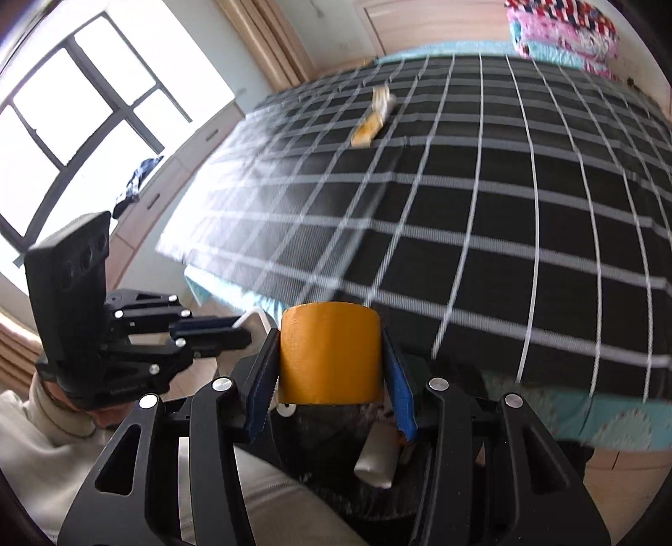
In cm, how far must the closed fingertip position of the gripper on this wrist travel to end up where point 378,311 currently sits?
3.7

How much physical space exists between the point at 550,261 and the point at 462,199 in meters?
0.078

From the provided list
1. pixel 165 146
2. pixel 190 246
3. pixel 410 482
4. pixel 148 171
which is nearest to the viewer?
pixel 410 482

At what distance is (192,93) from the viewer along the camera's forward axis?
4.757 feet

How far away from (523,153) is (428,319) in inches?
6.60

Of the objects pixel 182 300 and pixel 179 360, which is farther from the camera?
pixel 182 300

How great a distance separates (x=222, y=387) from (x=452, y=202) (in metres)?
0.179

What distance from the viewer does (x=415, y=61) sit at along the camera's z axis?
331 millimetres

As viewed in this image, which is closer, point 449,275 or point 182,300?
point 449,275

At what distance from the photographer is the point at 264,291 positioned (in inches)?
7.92

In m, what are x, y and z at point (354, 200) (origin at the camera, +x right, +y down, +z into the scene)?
(0.016, -0.063, 0.212)

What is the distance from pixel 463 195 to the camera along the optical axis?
167 millimetres

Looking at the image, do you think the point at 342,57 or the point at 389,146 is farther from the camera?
the point at 342,57

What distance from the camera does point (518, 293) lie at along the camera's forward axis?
0.119m

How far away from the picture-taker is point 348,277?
174mm

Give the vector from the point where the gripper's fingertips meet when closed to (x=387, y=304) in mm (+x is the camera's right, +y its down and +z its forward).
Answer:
(30, -18, 23)

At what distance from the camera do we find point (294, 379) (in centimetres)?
9.5

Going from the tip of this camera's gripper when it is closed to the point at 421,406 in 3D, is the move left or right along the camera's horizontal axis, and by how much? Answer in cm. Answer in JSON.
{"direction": "right", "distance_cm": 2.6}

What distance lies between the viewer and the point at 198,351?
0.493ft

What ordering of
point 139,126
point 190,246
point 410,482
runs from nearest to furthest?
point 410,482
point 190,246
point 139,126

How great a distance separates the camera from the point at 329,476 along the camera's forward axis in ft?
0.819

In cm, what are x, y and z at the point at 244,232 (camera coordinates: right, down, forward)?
(-9.7, -4.5, 26.0)

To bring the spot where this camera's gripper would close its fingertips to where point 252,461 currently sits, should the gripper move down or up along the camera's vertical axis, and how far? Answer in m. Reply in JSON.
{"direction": "down", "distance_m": 0.168}

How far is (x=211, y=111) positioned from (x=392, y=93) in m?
1.716

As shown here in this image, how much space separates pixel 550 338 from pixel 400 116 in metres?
0.267

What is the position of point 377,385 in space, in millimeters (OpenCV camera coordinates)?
(17, 46, 99)
